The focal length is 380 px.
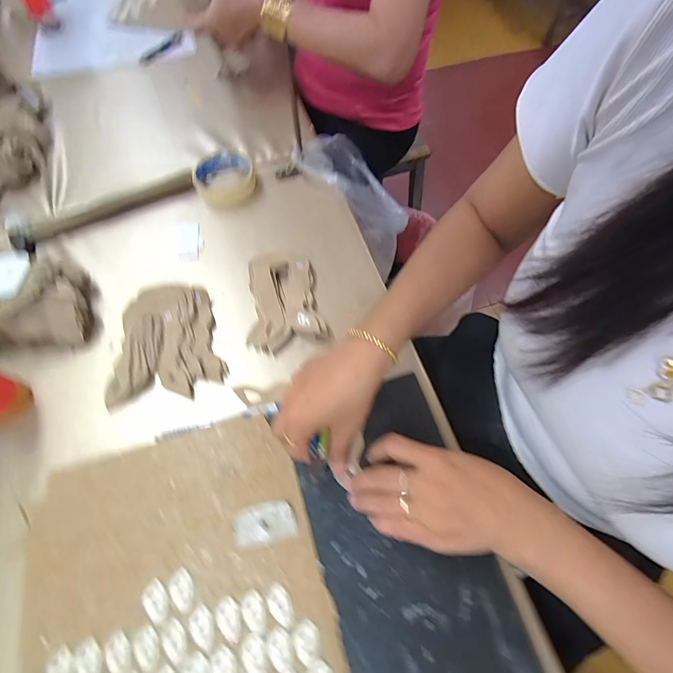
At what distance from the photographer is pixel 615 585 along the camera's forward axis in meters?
0.255

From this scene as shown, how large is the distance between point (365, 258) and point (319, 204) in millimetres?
114

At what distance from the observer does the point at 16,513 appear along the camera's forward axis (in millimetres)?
359

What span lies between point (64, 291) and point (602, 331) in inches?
19.89

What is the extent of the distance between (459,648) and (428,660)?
0.026m

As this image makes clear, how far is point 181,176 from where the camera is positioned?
55.7 centimetres

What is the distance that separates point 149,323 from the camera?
0.445 m

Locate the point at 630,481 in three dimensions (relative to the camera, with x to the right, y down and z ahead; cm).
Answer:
(16.4, 8.1, 21.0)

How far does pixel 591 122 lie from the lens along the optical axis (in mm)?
219

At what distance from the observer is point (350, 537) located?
1.092ft

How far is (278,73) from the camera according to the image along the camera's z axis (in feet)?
2.214

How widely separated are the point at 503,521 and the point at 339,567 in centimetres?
14.2

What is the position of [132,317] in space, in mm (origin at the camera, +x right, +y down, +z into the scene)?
(-240, -23, 445)

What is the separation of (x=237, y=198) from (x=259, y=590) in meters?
0.476

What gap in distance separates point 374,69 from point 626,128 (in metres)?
0.467

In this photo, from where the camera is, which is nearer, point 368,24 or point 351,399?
point 351,399

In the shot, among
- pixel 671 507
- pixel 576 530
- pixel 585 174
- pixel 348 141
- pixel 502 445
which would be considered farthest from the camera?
pixel 348 141

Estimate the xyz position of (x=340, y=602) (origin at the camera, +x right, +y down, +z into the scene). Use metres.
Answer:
(0.003, 0.219, 0.311)

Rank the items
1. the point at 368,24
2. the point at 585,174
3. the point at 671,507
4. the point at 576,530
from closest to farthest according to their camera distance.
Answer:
the point at 671,507 → the point at 585,174 → the point at 576,530 → the point at 368,24

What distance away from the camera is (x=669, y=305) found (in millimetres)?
186

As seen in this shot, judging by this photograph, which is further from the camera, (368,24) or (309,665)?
(368,24)

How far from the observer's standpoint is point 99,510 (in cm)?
34.4

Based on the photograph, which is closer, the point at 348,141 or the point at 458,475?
the point at 458,475
